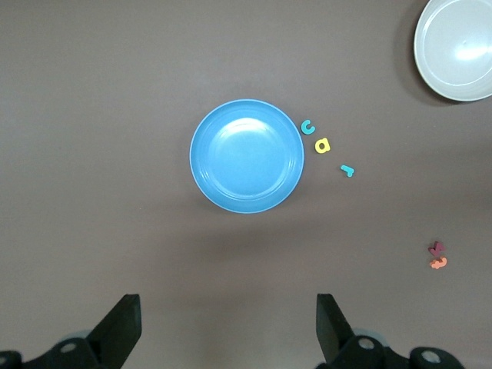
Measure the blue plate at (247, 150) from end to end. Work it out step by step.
Physical size ≈ 19.8 cm
Edges: (247, 99), (247, 213)
Apparent size = 213 - 99 = 114 px
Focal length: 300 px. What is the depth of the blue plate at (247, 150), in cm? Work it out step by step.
Distance from the camera = focal length × physical size / apparent size = 300 × 19.8 / 114 = 52.1 cm
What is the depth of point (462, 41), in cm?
51.4
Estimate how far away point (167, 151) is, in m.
0.536
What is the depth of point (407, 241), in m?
0.576
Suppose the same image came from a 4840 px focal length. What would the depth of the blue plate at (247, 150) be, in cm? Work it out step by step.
Distance from the camera = focal length × physical size / apparent size = 4840 × 19.8 / 114 = 840.6 cm
